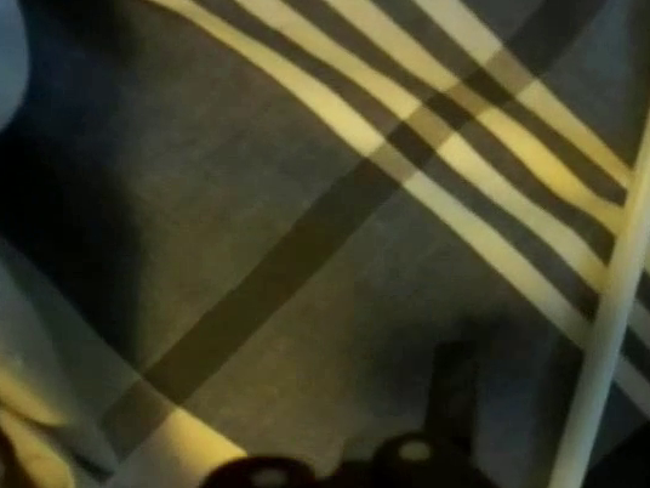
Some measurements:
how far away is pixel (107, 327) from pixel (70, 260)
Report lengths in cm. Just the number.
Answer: 1.4
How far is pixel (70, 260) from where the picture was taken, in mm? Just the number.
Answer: 177
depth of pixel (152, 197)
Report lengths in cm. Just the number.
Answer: 17.4
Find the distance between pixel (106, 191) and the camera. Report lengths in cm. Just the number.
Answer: 17.4
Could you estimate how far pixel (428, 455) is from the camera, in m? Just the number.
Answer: 0.117
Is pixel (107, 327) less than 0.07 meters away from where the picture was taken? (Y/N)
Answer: N
